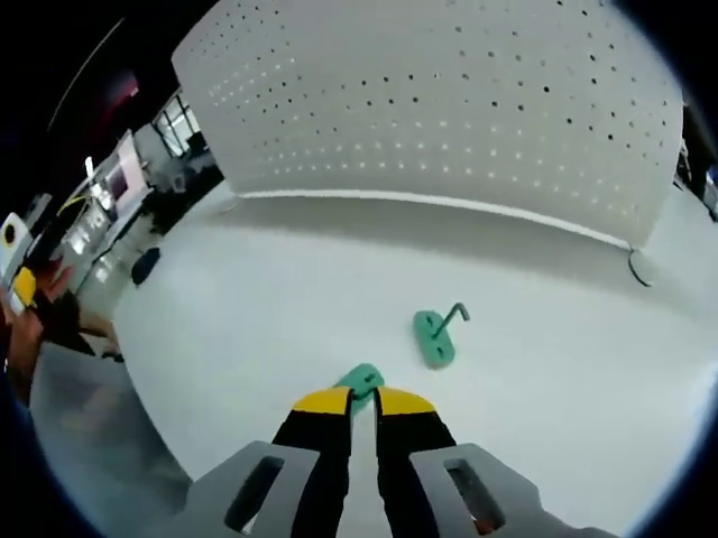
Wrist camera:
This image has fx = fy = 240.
(1) Please compute the straight-line distance between the perforated mounting plate at [448, 112] and the spot at pixel [411, 311]. Report lengths in mm.
Solution: 191 mm
(2) How far does the perforated mounting plate at [448, 112] lie from the point of view of this shot? Report lengths in mm.
Solution: 178 mm
(3) Range to the spot at pixel [238, 212]? Report lengths in mm.
Solution: 386 mm
(4) How far off is the spot at pixel [502, 270] from whoever took this picture? Report lengths in mm.
Solution: 190 mm
(5) From this vantage point, how far off is the spot at pixel [364, 181]? Report lengths in mm.
Solution: 289 mm
